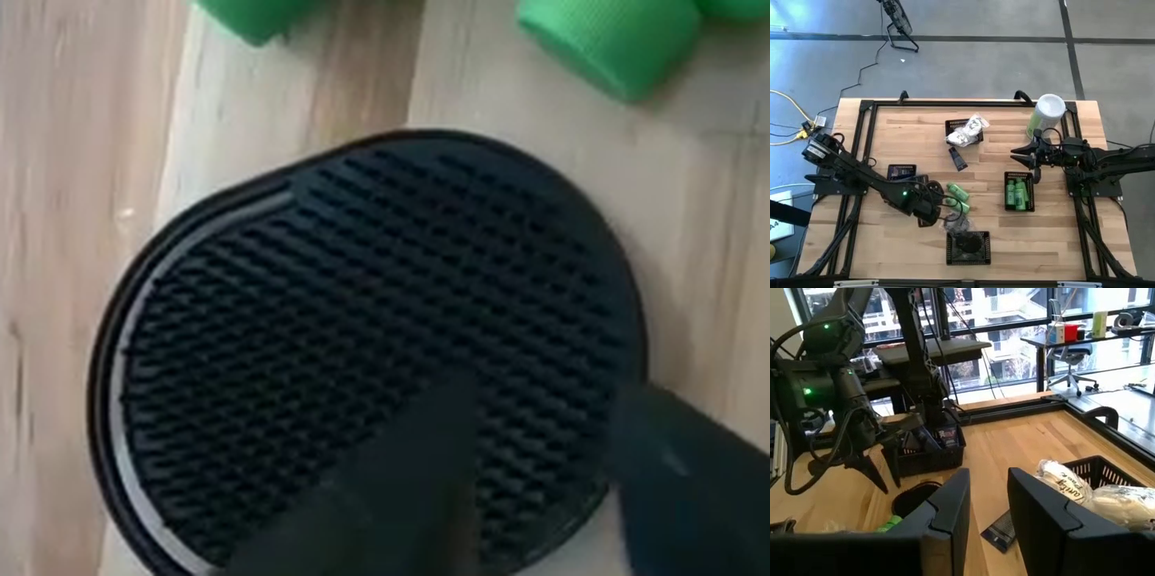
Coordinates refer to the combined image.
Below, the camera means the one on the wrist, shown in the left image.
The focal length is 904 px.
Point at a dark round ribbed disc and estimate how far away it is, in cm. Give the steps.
Location: (371, 357)
Opposite edges: (92, 363), (644, 352)
Apparent size = √((644 - 92)² + (363 - 352)²) = 552 px
Real size ≈ 9.8 cm
Depth = focal length · real size / apparent size = 904 · 9.8 / 552 = 16.0 cm
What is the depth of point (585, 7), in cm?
12.7
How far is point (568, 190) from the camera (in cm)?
14.5
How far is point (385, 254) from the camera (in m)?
0.151
